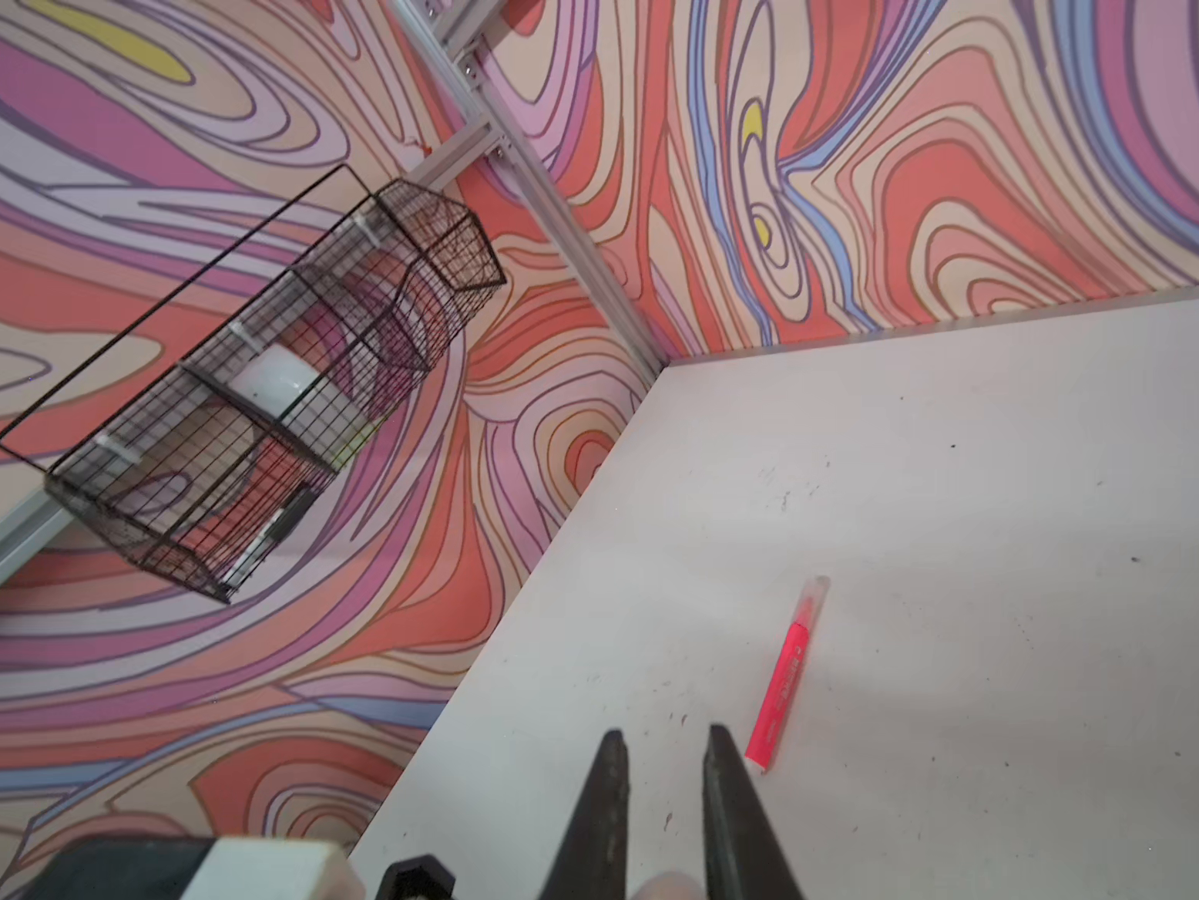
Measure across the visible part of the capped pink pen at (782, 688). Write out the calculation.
True size ≈ 13.8 cm
Edges: (756, 764), (822, 576)
Apparent size = sqrt((822 - 756)^2 + (764 - 576)^2) = 199 px
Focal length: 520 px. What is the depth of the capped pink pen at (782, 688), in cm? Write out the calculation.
Depth = focal length * true size / apparent size = 520 * 13.8 / 199 = 36.1 cm
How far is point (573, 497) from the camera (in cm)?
76.8
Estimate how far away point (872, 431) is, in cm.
48.6
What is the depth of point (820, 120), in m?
0.479
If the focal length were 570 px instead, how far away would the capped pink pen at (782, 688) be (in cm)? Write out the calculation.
Depth = focal length * true size / apparent size = 570 * 13.8 / 199 = 39.5 cm
